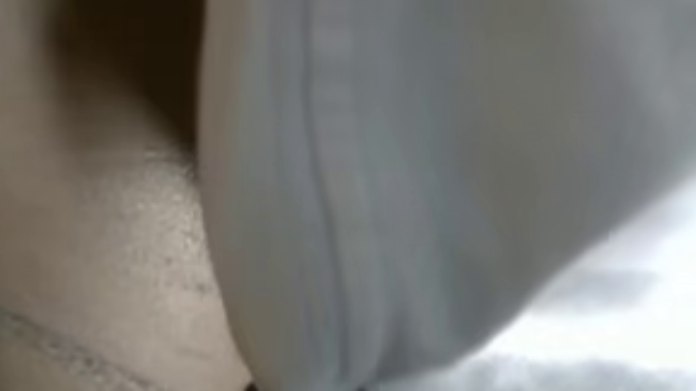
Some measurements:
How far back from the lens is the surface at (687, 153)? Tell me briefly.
The distance between the lens and the surface at (687, 153) is 9.7 centimeters.
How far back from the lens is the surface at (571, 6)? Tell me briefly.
The distance between the lens and the surface at (571, 6) is 8.7 centimeters.
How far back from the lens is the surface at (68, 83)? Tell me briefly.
The distance between the lens and the surface at (68, 83) is 8.7 centimeters.
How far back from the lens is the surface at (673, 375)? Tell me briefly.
The distance between the lens and the surface at (673, 375) is 11.9 centimeters.
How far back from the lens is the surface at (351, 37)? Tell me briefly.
The distance between the lens and the surface at (351, 37) is 8.6 centimeters.
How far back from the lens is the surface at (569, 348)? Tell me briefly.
The distance between the lens and the surface at (569, 348) is 11.3 centimeters.
